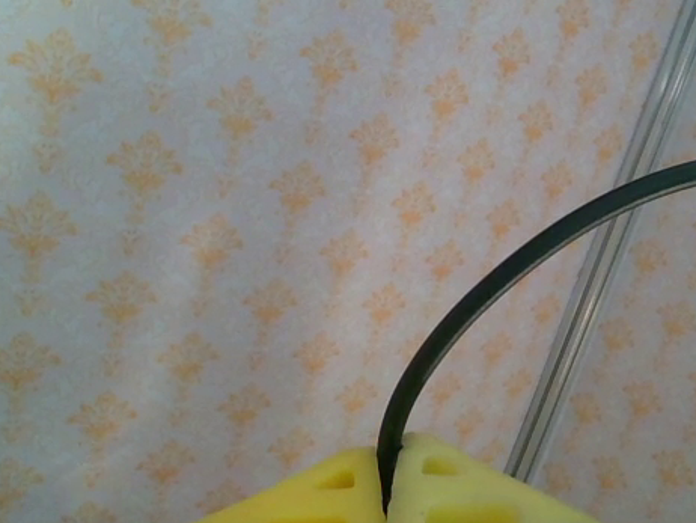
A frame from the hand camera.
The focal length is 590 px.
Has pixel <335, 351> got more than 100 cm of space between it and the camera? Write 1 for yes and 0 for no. 0
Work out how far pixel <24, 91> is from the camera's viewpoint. roughly 17.3 in
